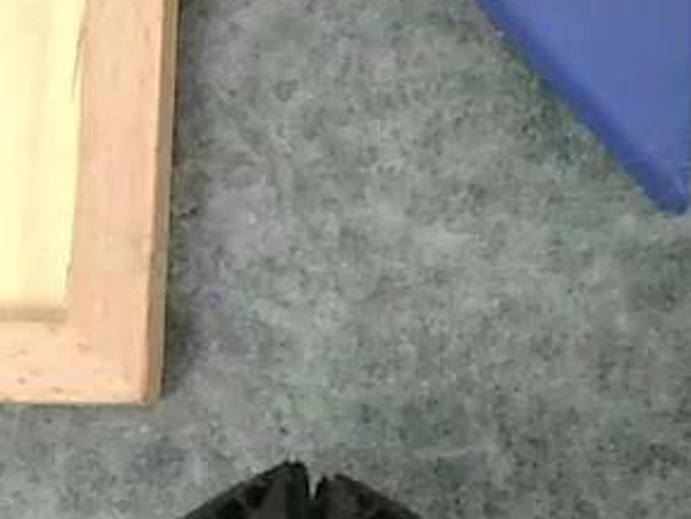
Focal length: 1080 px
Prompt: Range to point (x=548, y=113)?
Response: About 14.6 cm

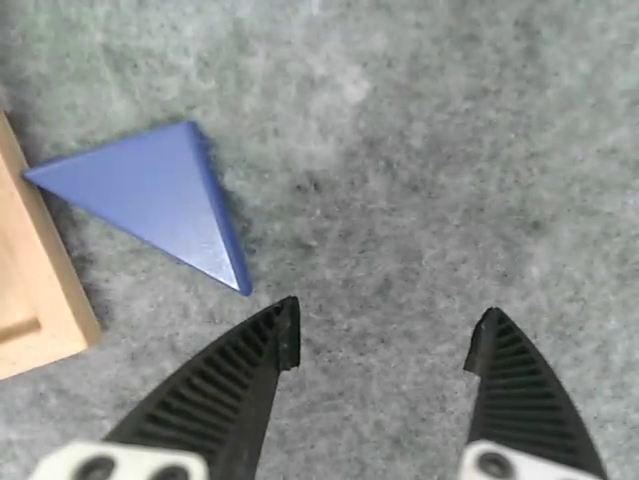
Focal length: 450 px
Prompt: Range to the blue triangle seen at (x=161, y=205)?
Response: About 12.2 cm

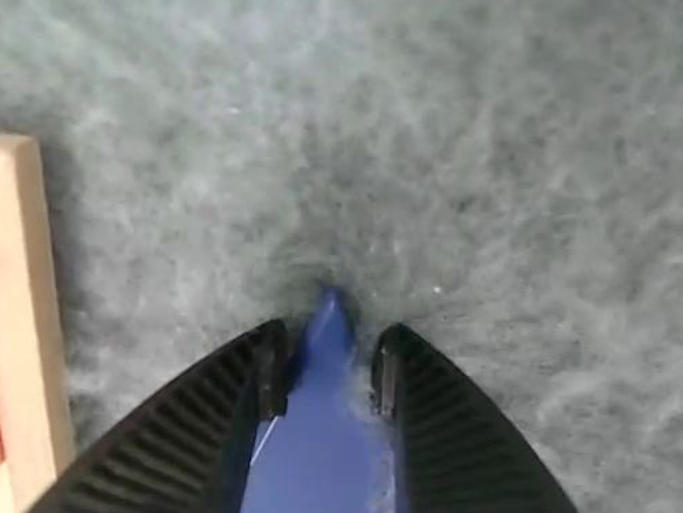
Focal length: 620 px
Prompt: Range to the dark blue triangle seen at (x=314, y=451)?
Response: About 13.1 cm

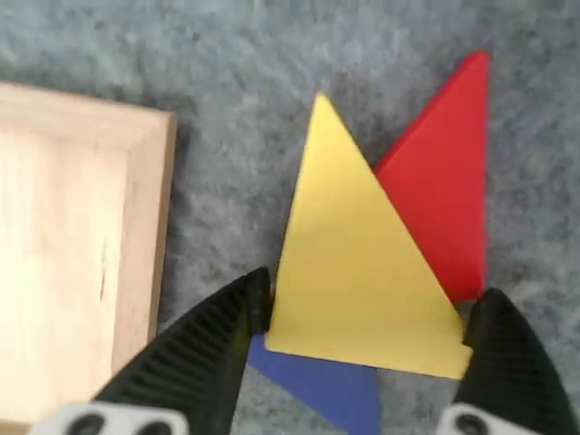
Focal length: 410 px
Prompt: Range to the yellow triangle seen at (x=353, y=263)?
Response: About 10.8 cm

